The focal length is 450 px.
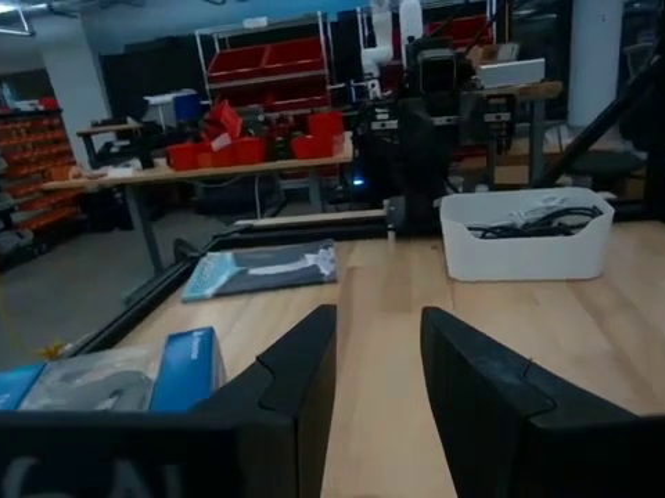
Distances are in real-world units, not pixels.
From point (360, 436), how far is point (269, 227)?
0.606m

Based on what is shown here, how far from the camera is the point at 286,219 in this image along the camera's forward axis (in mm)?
945

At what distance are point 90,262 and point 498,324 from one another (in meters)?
4.472

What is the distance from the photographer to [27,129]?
16.161 feet

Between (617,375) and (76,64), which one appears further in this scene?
(76,64)

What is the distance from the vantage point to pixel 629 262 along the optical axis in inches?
22.01

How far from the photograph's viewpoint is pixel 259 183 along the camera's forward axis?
10.935ft

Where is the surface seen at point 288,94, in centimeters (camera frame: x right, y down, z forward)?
(-45.4, -161.7, 471.8)

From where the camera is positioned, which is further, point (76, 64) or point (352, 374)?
point (76, 64)

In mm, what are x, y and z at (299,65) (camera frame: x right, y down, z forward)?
(-325, -1849, 4534)

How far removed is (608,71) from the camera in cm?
453.6

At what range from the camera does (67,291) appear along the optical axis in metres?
3.570

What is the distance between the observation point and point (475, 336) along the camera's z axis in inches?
3.34

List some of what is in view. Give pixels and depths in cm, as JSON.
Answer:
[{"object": "bin", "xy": [524, 246], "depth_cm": 52.1}]

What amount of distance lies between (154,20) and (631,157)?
5546 millimetres

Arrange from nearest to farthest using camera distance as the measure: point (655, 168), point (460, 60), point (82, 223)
point (460, 60) → point (655, 168) → point (82, 223)

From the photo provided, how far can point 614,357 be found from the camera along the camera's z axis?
1.259 ft
